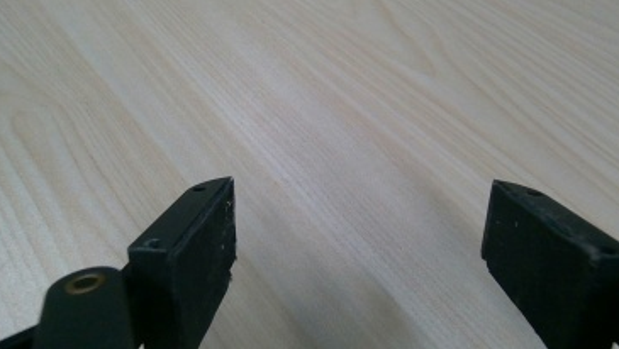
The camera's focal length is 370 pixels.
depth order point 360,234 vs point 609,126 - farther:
Point 609,126
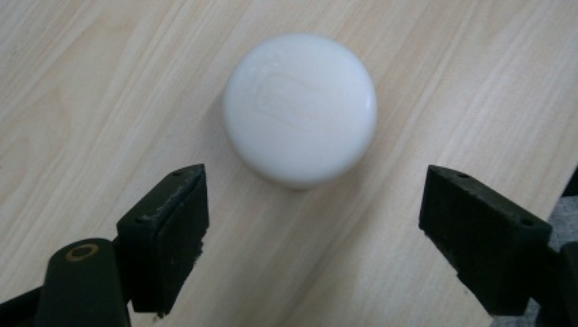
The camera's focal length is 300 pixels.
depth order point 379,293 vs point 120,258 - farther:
Point 379,293
